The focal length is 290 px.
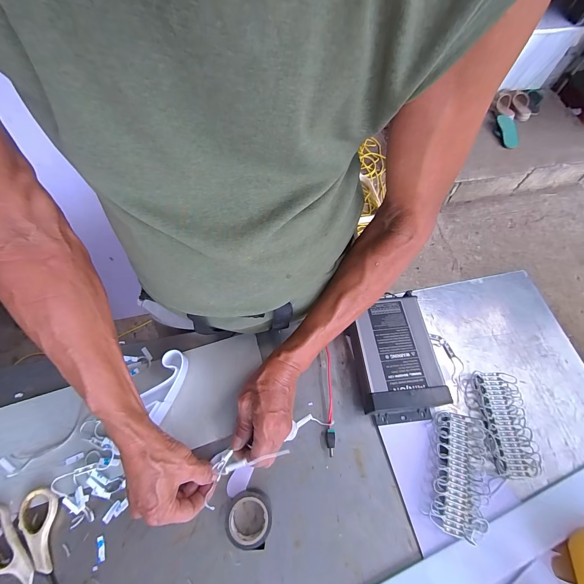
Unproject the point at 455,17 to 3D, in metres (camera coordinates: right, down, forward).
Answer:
(0.087, -0.147, 0.153)

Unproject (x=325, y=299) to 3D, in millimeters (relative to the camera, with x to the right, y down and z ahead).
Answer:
(45, 10, 378)

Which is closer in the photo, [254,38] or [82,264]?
[254,38]

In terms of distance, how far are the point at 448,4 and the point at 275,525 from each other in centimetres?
50.6

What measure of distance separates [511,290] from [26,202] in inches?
27.27

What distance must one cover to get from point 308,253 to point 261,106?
0.143 m

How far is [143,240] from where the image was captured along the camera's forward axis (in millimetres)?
271

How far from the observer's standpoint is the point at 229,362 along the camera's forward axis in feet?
1.475

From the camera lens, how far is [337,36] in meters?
0.160

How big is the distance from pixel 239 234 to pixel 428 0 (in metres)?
0.188

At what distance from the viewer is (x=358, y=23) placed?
15.5 cm

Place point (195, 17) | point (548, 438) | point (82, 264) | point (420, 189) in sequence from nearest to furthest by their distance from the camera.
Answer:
1. point (195, 17)
2. point (420, 189)
3. point (82, 264)
4. point (548, 438)

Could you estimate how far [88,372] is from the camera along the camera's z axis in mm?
288

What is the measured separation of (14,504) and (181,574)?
0.753ft

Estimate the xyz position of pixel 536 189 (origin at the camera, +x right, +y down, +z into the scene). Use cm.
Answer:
(139.3, -58.7, 163.7)

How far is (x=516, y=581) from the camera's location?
1.144 ft

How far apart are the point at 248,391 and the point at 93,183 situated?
0.884 feet

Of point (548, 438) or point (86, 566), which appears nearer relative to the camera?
point (86, 566)

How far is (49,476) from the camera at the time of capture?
37.5cm

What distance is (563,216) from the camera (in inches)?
64.78

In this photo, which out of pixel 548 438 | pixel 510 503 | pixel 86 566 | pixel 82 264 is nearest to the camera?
pixel 82 264

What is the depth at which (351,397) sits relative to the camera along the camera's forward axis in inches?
17.23
